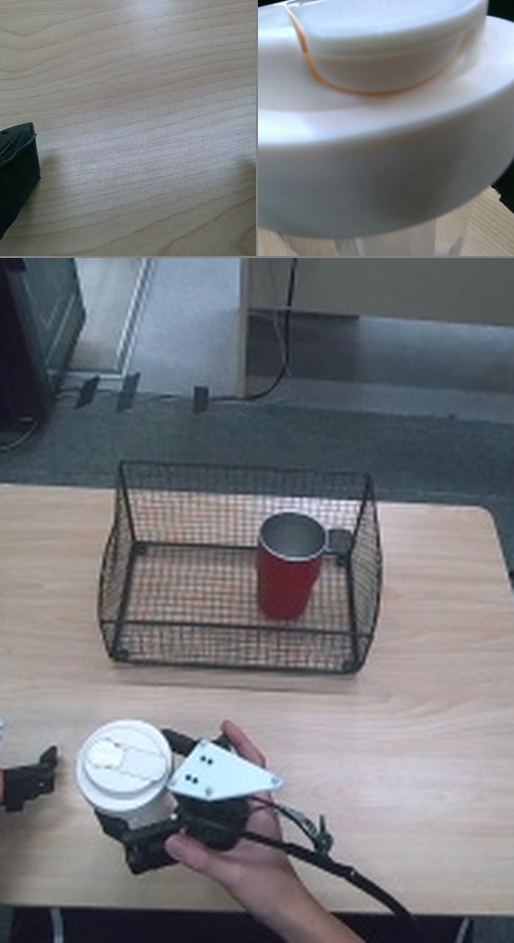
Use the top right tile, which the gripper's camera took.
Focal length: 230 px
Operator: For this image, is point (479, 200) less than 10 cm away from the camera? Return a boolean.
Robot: False
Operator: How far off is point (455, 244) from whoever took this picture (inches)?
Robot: 7.2 in.
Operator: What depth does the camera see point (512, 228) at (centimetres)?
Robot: It's roughly 19.1 cm from the lens.
